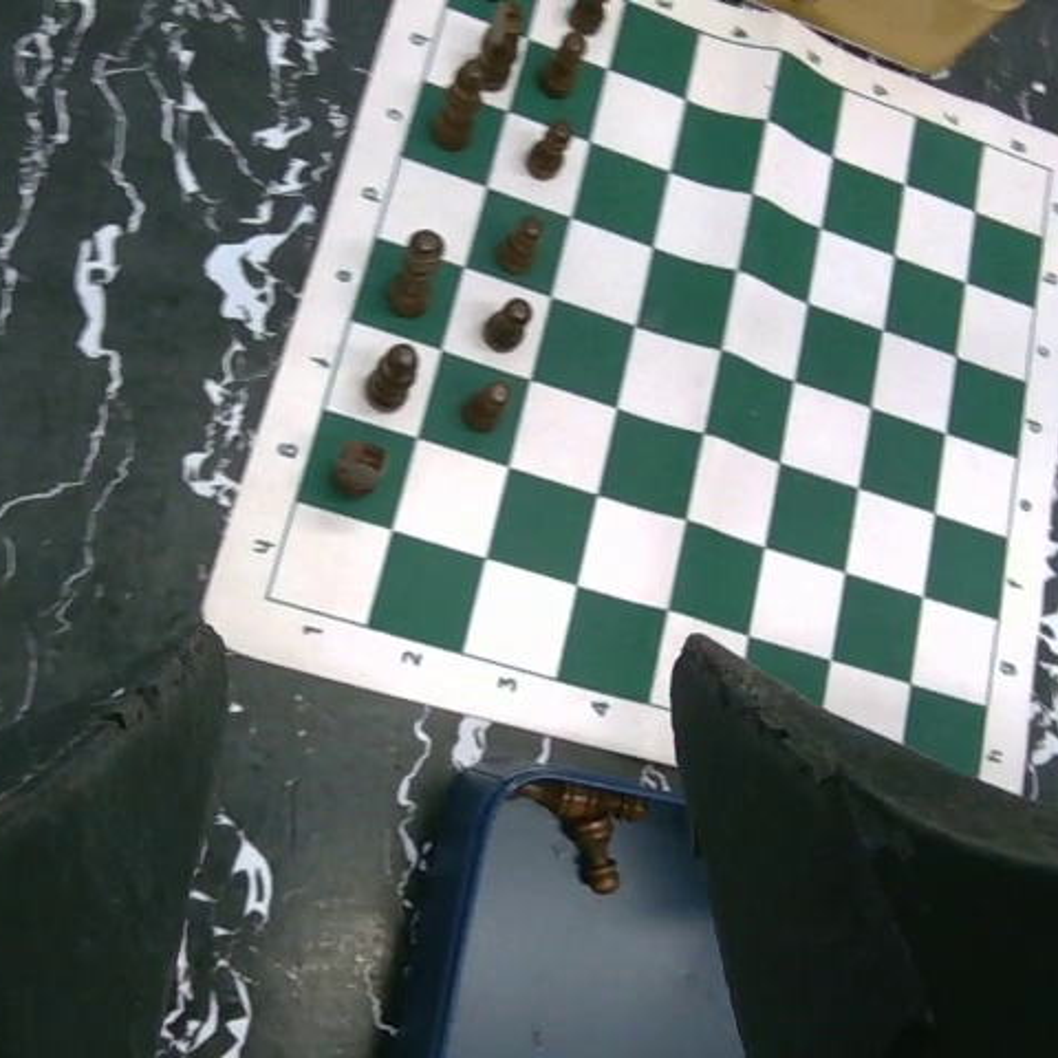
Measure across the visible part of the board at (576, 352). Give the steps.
Physical span ≈ 33.4 cm
Endpoints: (306, 285), (1054, 472)
Apparent span = √((1054 − 306)² + (472 − 285)²) = 771 px
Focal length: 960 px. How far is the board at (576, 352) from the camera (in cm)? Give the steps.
Depth = focal length × physical span ÷ apparent span = 960 × 33.4 ÷ 771 = 41.6 cm
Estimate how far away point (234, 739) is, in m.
0.33
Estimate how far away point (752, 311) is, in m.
0.40
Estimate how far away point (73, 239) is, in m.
0.35
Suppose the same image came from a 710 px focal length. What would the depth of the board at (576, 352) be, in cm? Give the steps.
Depth = focal length × physical span ÷ apparent span = 710 × 33.4 ÷ 771 = 30.8 cm
